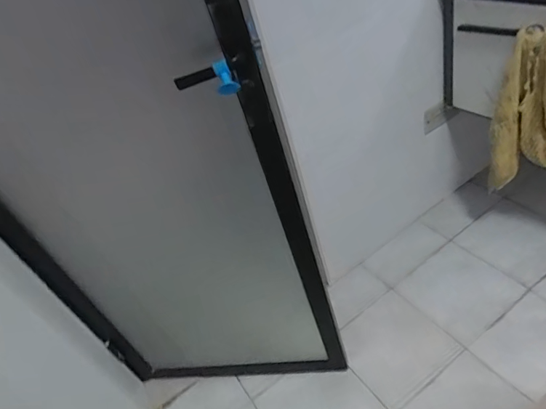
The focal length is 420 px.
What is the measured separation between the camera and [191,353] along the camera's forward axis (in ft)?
4.19

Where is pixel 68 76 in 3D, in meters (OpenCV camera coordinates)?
(-0.352, -0.220, 0.713)

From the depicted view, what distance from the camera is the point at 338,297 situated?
1.43 m

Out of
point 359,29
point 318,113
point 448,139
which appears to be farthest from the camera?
point 448,139

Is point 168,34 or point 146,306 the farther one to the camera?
point 146,306

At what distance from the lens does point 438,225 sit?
5.397ft

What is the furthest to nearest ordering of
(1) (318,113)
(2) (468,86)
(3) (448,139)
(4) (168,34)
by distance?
(3) (448,139) → (2) (468,86) → (1) (318,113) → (4) (168,34)

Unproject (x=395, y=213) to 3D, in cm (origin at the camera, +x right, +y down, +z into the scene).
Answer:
(48.7, 3.8, 166.0)

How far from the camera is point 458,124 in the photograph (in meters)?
1.56

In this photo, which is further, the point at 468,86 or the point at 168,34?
the point at 468,86

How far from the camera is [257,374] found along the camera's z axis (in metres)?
1.32

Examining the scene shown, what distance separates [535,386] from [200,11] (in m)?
1.26

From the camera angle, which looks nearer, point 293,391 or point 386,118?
point 293,391

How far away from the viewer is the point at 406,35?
1217mm

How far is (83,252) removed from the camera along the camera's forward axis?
42.77 inches

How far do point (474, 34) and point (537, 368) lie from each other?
1.00 meters

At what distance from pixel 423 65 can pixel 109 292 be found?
1.18m

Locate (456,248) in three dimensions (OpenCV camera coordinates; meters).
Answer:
(0.662, 0.160, 1.506)

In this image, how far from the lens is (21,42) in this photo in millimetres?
611

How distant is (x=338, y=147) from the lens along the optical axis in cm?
136.3

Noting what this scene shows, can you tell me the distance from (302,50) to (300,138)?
1.014 feet

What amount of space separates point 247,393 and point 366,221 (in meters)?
0.76

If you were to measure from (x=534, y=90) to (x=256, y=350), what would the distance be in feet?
3.54
